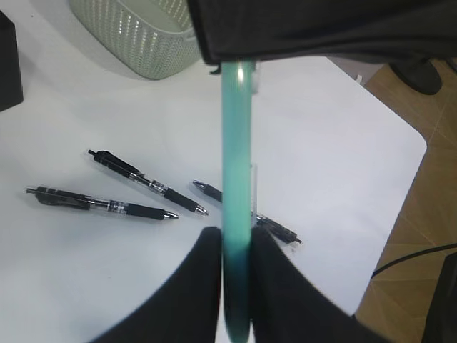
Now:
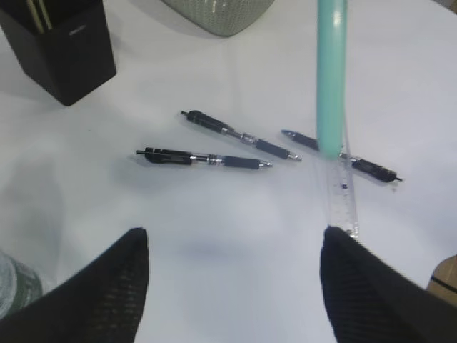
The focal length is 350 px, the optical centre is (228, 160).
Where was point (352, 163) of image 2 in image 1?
[257, 221]
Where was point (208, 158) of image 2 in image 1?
[109, 204]
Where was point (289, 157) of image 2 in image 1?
[197, 210]
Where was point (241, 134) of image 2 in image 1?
[150, 181]
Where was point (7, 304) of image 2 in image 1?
out of view
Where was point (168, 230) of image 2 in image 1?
[48, 282]
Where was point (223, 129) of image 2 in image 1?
[131, 174]
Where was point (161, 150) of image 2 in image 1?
[55, 191]
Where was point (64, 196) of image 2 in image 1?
out of view
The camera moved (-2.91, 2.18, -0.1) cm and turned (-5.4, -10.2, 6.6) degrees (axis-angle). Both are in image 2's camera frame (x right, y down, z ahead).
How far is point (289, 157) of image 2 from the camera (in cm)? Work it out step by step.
In image 1: (197, 210)
Lens distortion: small
With the camera's turn undone = (197, 210) rotated by (5.4, 10.2, -6.6) degrees = (263, 176)
Disparity in x = 263 - 289 = -26 px
Pixels from centre = 263 - 228 = 35 px
Depth = (focal length * move right - pixels from centre * move ahead) / disparity = (350 * (-2.91) - 35 * (-0.1)) / (-26) = (-1018.5 - (-3.5)) / (-26) = -1015 / (-26) = 39.0 cm
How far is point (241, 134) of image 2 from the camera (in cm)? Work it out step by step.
In image 1: (150, 181)
Lens distortion: small
With the camera's turn undone = (150, 181) rotated by (5.4, 10.2, -6.6) degrees = (215, 153)
Disparity in x = 215 - 241 = -26 px
Pixels from centre = 215 - 228 = -13 px
Depth = (focal length * move right - pixels from centre * move ahead) / disparity = (350 * (-2.91) - (-13) * (-0.1)) / (-26) = (-1018.5 - 1.3) / (-26) = -1019.8 / (-26) = 39.2 cm
